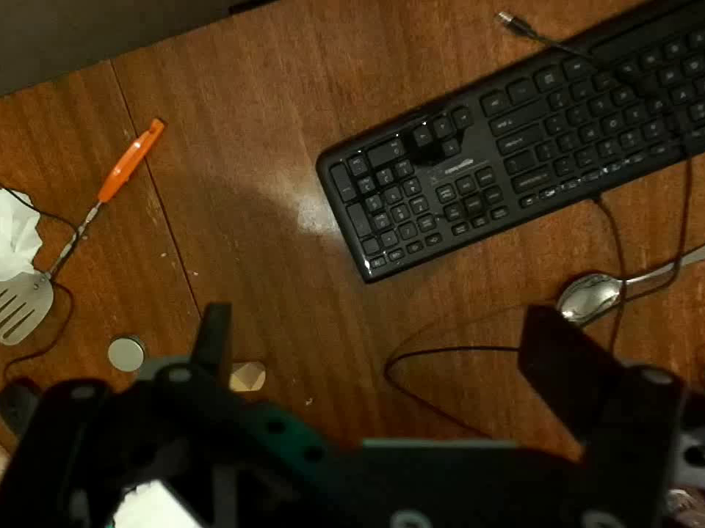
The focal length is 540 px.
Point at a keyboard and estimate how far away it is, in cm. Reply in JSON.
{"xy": [460, 176], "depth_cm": 50.4}
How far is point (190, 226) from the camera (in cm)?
56.4
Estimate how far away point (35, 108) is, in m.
0.546
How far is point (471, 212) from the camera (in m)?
0.515
